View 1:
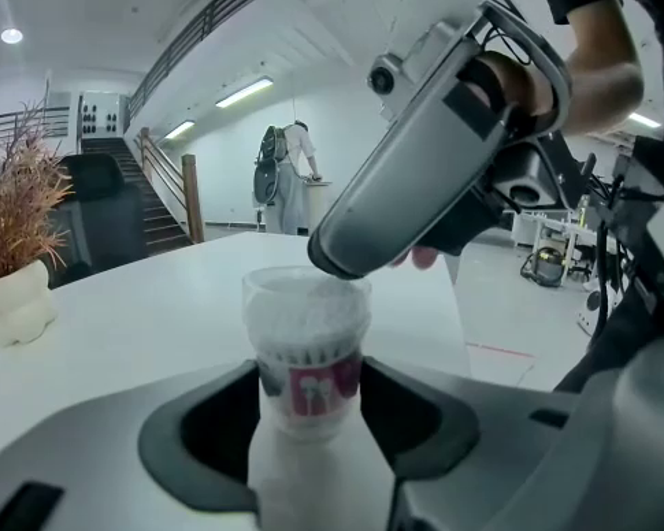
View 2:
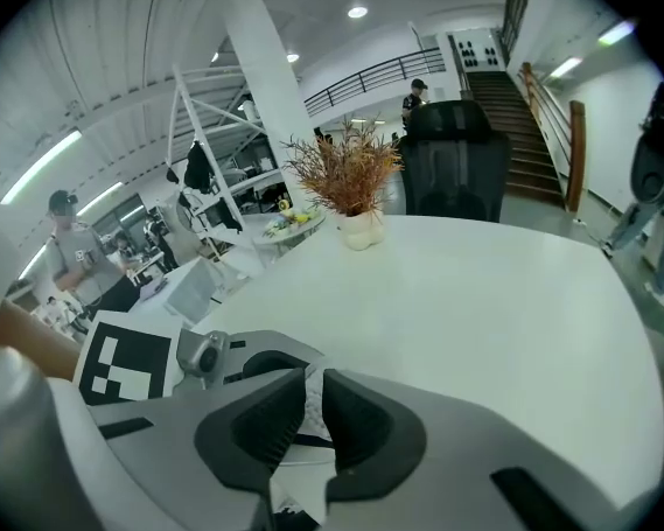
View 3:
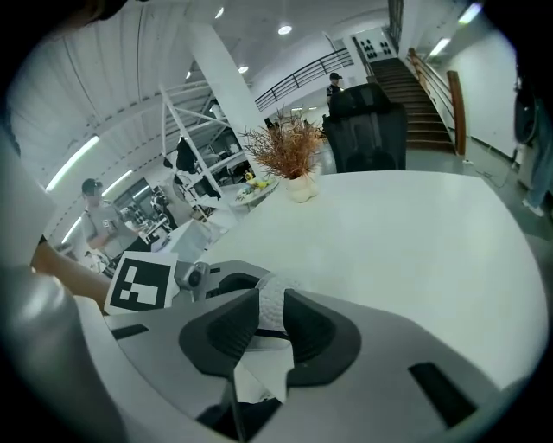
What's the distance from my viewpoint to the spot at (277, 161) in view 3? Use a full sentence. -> Along the camera's viewing axis, the spot at (277, 161) in view 3 is 1.1 ft out.
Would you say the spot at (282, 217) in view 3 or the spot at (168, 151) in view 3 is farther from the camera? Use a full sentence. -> For the spot at (282, 217) in view 3 versus the spot at (168, 151) in view 3, the deeper object is the spot at (168, 151) in view 3.
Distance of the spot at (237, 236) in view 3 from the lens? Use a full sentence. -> The range from the camera to the spot at (237, 236) in view 3 is 1.3 ft.
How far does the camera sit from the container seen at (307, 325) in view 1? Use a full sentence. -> The camera is separated from the container seen at (307, 325) in view 1 by 0.2 ft.
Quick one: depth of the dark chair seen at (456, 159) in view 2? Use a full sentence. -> The estimated depth of the dark chair seen at (456, 159) in view 2 from the camera is 2.0 ft.
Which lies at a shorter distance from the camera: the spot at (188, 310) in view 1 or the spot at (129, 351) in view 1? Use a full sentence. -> Of the two, the spot at (188, 310) in view 1 and the spot at (129, 351) in view 1, the one nearest the camera is the spot at (129, 351) in view 1.
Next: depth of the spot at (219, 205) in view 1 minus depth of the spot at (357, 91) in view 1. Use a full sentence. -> With the spot at (357, 91) in view 1 set to zero depth, the spot at (219, 205) in view 1 sits at 5.3 ft.
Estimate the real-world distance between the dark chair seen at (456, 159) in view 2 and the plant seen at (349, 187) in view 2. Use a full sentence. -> The distance separating the dark chair seen at (456, 159) in view 2 and the plant seen at (349, 187) in view 2 is roughly 2.2 ft.
